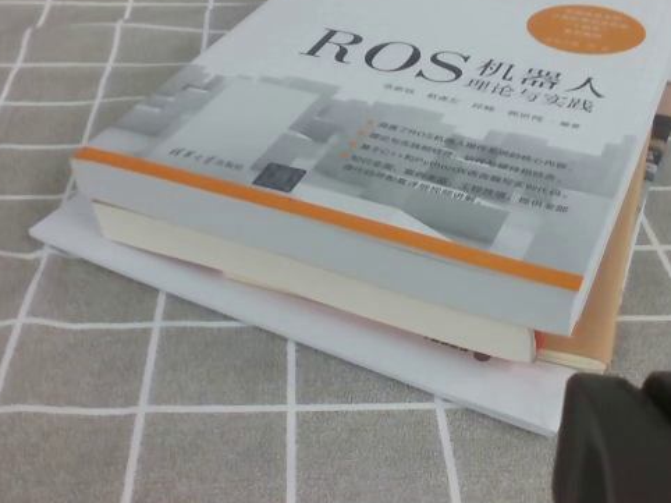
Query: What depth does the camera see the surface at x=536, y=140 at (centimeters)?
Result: 29.3 centimeters
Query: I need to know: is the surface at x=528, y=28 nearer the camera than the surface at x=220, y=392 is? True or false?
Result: false
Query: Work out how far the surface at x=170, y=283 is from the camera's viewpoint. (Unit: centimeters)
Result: 30.7 centimeters
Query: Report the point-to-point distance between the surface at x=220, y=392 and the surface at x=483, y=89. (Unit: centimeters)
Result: 15.0 centimeters
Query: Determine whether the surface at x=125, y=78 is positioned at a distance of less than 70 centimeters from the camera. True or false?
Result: true
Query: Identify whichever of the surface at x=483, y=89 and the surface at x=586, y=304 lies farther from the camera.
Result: the surface at x=483, y=89
